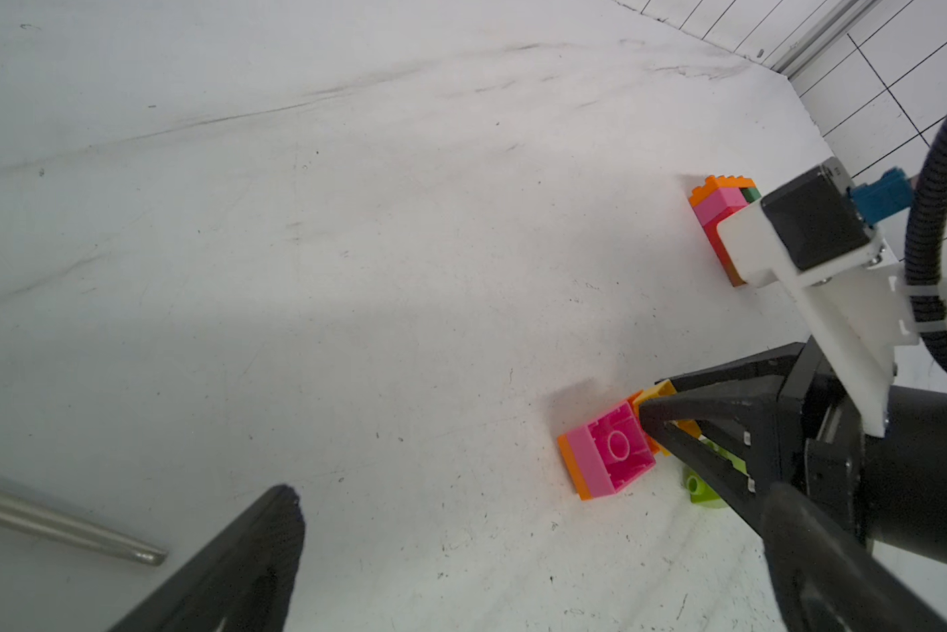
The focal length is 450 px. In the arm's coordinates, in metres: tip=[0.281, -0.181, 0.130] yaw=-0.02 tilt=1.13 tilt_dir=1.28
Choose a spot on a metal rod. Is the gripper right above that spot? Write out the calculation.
Metal rod: pixel (44, 520)
Where the gripper would land: (388, 538)
Offset right in the image ≈ -0.104 m
Offset up in the image ≈ 0.002 m
Image right, in the arm's axes = (cos(yaw), sin(yaw)) = (cos(-0.02), sin(-0.02)) = (1.000, -0.020)
Image up, in the arm's axes = (-sin(yaw), cos(yaw)) = (0.020, 1.000)
Move = offset right * image right + offset up * image up = -0.104 * (1.000, -0.020) + 0.002 * (0.020, 1.000) = (-0.104, 0.004) m
Target = tip + move = (0.281, -0.181) + (-0.104, 0.004) = (0.177, -0.177) m
Distance to move = sqrt((-0.104)^2 + 0.004^2) = 0.104 m
Lined up (within 0.02 m)? 0.104 >= 0.02, so no
